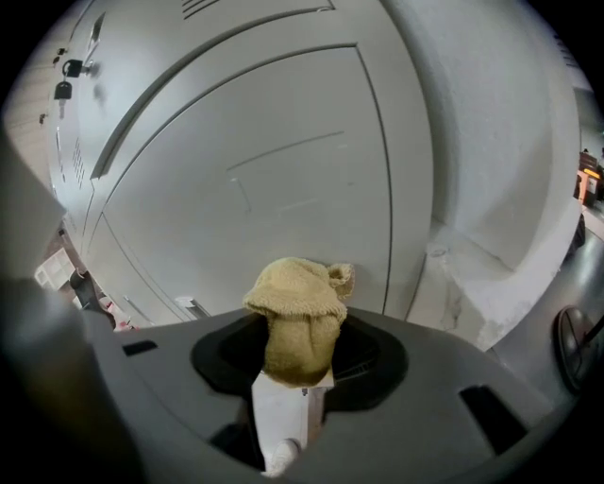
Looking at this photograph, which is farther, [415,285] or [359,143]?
[415,285]

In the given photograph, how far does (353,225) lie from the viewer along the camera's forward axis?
8.6cm

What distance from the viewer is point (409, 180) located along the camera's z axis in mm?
69

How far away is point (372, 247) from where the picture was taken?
0.093 m

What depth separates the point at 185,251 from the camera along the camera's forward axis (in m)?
0.106

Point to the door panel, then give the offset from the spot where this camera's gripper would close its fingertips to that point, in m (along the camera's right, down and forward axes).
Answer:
(275, 170), offset (-0.008, -0.090, -0.034)

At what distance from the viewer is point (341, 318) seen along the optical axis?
7.3 centimetres

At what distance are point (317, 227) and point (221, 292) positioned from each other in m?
0.119

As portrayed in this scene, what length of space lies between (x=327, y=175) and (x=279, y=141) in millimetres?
30

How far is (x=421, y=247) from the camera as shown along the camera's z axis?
9.0cm

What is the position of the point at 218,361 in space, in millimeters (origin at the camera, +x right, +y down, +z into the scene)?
(-30, 44, 37)

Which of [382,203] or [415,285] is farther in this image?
[415,285]

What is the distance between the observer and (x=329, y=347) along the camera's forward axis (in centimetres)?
7.4

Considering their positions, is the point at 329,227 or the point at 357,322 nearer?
the point at 357,322

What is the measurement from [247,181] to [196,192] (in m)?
0.039

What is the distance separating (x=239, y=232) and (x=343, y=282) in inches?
3.32

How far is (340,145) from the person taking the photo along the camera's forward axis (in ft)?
0.210

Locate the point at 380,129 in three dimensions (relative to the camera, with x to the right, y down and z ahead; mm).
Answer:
(40, -57, 57)
